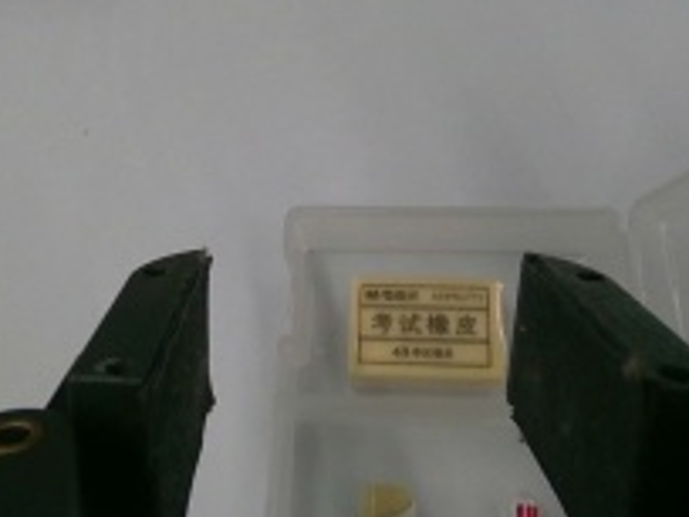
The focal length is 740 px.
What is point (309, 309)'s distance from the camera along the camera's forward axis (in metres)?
0.173

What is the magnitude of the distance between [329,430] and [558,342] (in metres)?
0.082

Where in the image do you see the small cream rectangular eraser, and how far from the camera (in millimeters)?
(430, 332), 155 millimeters

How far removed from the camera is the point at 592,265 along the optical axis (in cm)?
17.5

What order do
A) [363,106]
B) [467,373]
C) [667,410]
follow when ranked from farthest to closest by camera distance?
[363,106]
[467,373]
[667,410]

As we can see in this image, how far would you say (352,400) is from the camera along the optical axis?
16.5 centimetres

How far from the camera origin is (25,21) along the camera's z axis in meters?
0.212

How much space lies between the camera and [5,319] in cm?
17.5

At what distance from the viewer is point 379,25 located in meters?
0.205

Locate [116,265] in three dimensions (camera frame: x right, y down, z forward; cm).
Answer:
(-5.7, 0.2, 18.0)

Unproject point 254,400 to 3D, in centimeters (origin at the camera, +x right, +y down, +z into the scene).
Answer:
(-2.0, 3.2, 16.5)

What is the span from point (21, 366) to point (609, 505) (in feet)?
0.458

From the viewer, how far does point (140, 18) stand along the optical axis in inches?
8.28

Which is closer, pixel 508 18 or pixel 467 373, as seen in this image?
pixel 467 373

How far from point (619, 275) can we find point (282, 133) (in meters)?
0.090

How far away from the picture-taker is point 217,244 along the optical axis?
7.12 inches

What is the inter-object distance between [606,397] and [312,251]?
10.8cm

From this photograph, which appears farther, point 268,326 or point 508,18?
point 508,18

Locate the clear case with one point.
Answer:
(656,231)
